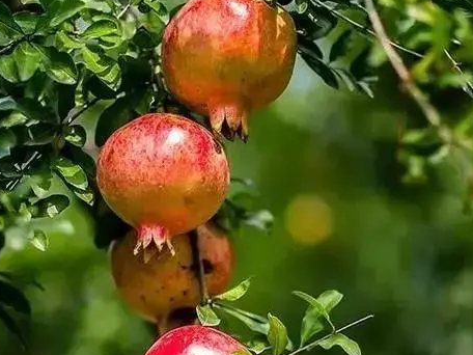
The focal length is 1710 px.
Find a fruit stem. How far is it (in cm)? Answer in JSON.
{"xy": [198, 266], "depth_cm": 120.5}
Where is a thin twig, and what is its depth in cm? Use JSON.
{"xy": [405, 70], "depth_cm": 101.2}
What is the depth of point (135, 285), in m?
1.211
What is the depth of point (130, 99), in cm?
118.8
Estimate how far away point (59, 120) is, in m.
1.114
